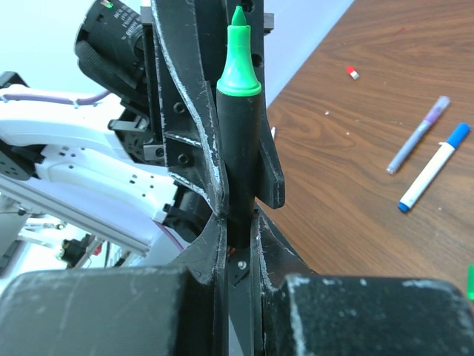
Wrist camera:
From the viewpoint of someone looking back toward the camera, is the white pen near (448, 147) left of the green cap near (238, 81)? yes
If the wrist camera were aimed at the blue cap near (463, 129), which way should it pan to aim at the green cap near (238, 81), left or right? left
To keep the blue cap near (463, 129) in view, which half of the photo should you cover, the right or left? left
